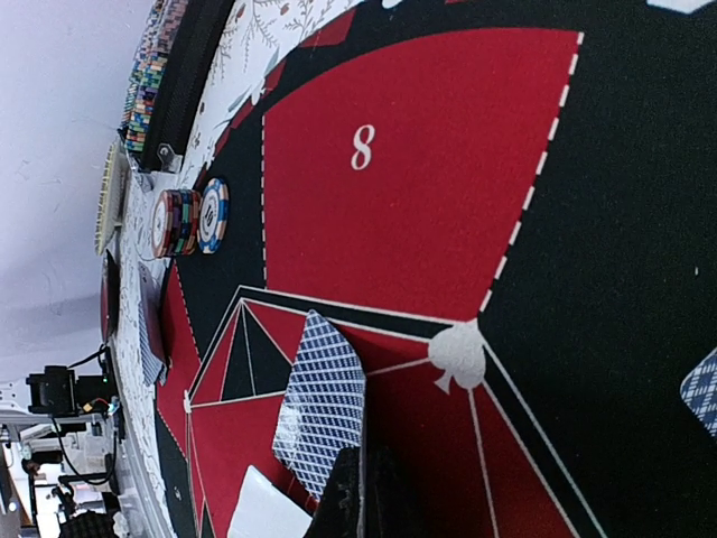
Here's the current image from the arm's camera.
point (96, 402) distance from viewpoint	498 mm
farther target (the single card located at (319, 405), point (71, 430))	point (71, 430)
point (280, 503) depth	120 mm
depth reading for point (271, 182)	148 mm
distance between point (96, 402) and the single card located at (319, 405)	601 mm
point (227, 160) depth	185 mm
